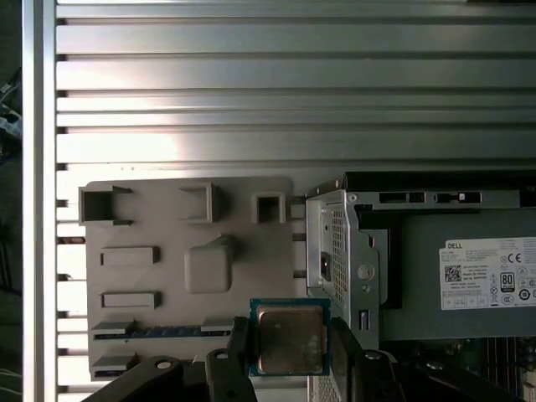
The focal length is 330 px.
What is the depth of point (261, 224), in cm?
35.3
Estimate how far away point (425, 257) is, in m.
0.20
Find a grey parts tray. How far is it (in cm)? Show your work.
Position in the image: (162, 246)
Edge pixels: (88, 280), (292, 273)
Size in the image = √((292 - 88)² + (280 - 273)²) = 204 px
True size ≈ 21.6 cm
Depth = focal length · true size / size in the image = 330 · 21.6 / 204 = 34.9 cm
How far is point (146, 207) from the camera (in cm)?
35.0
